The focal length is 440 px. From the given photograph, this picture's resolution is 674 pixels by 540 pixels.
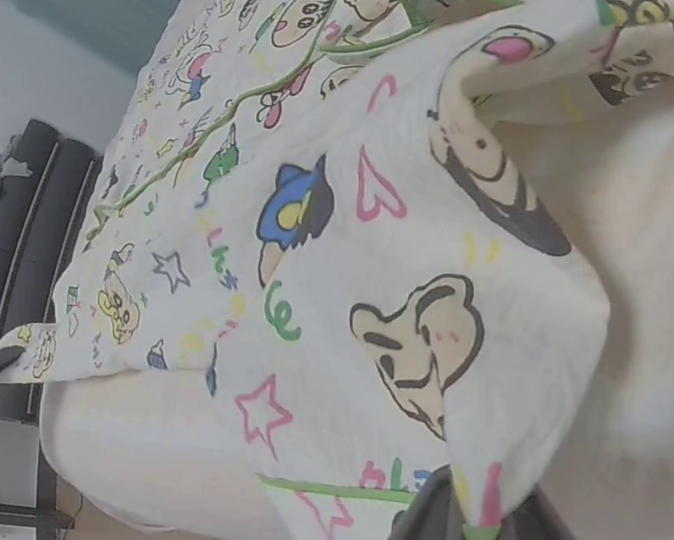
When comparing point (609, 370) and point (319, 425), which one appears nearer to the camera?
point (609, 370)

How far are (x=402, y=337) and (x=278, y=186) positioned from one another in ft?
0.28

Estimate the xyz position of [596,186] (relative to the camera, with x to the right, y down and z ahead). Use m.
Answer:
(0.069, -0.022, 0.102)

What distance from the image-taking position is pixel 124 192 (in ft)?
1.39

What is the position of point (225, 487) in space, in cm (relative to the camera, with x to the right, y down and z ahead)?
(-5.5, 9.8, 19.6)

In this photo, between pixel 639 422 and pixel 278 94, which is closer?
pixel 639 422

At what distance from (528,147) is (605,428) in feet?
0.28

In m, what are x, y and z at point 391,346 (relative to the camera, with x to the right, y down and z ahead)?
(0.013, 0.019, 0.107)

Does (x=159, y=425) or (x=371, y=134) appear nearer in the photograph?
(x=371, y=134)

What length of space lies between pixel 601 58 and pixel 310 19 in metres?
0.23

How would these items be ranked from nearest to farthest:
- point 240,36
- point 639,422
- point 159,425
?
point 639,422, point 159,425, point 240,36

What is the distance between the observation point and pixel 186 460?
0.21 metres

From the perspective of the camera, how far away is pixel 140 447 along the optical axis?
0.829ft

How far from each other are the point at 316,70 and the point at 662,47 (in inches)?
7.08

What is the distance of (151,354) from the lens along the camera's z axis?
0.24 m

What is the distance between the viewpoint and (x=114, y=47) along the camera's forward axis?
6.580ft

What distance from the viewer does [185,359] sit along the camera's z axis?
0.22 m

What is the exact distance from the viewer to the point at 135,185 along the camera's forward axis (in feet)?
1.34

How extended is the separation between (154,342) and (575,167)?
8.63 inches

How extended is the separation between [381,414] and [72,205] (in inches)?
83.99

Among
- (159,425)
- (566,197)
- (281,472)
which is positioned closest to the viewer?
(566,197)

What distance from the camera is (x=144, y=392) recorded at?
0.25 meters

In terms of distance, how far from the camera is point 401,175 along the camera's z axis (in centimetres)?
10.5
